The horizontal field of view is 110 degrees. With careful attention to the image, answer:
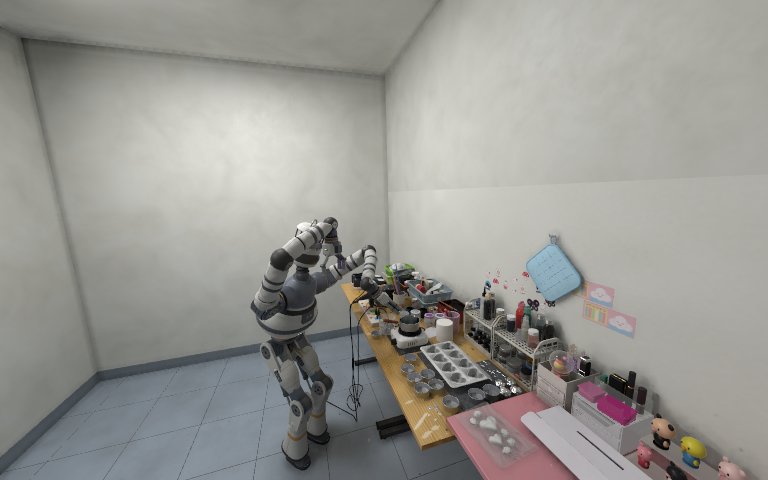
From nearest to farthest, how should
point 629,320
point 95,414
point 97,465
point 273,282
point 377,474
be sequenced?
point 629,320
point 273,282
point 377,474
point 97,465
point 95,414

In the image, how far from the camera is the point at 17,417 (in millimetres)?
1625

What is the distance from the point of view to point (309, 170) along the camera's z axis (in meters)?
2.526

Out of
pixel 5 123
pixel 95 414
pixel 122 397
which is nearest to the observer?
pixel 5 123

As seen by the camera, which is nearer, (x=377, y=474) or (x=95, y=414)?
(x=377, y=474)

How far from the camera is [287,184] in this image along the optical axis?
2.487m

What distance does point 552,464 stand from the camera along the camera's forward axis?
70.9 cm

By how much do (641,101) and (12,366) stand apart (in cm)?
325.2

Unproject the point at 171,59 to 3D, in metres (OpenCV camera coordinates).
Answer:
(-1.647, -1.399, 2.098)

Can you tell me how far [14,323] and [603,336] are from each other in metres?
3.066

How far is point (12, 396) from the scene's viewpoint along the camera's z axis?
5.275 feet

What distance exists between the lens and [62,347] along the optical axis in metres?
1.960

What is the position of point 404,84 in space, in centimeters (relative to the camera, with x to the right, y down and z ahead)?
(16.6, -125.6, 218.6)

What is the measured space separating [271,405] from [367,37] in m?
2.747

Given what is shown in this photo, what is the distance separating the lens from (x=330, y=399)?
199.5 cm

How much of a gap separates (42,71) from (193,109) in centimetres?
90.8

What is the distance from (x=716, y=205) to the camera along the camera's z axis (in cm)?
61.0

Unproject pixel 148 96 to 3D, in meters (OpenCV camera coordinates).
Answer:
(-1.819, -1.108, 2.090)

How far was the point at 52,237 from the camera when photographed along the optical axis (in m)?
1.952

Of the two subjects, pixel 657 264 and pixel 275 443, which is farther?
pixel 275 443

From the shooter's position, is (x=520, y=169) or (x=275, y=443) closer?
(x=520, y=169)

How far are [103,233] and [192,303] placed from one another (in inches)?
33.21

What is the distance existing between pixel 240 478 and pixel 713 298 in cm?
208.3
